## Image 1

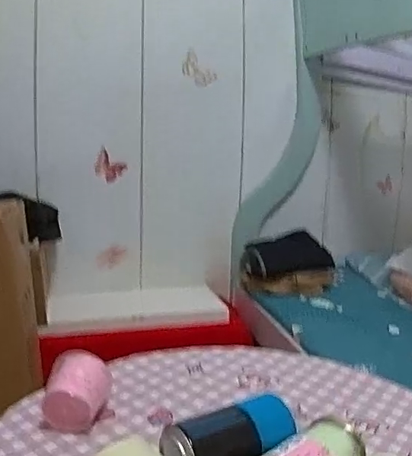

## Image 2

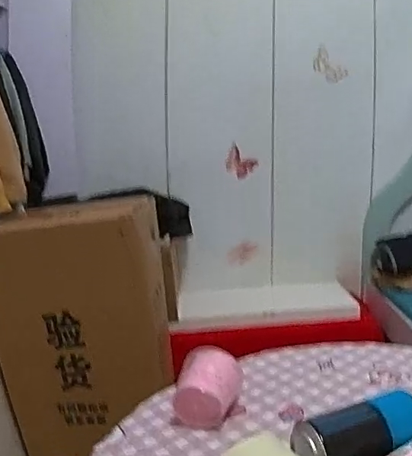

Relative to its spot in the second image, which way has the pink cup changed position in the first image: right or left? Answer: left
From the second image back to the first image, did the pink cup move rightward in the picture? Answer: no
